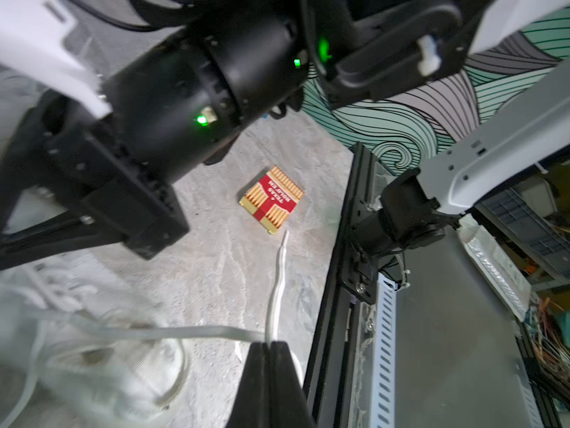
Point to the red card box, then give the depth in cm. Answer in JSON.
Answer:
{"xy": [272, 199], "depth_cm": 35.7}

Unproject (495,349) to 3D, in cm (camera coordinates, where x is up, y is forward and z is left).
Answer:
(-26.4, 52.7, -43.7)

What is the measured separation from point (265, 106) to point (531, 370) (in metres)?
0.779

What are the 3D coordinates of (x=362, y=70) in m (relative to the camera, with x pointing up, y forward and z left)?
(0.064, 0.118, -0.036)

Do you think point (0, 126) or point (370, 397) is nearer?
point (0, 126)

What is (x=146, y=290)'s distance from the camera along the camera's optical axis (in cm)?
22.9

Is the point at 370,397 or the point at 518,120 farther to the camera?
the point at 370,397

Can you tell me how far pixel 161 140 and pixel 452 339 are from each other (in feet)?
1.850

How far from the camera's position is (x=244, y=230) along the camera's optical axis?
0.326 metres

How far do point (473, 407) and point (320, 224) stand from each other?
0.364 meters

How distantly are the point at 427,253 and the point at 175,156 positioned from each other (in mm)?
596

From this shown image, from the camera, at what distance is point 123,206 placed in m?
0.102

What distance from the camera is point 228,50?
0.114 meters

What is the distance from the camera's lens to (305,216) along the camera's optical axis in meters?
0.408

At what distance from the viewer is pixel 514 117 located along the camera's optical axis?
25.5cm

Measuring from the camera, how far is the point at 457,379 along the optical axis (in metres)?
0.415

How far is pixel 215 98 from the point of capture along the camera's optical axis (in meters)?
0.119

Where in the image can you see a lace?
(280, 283)
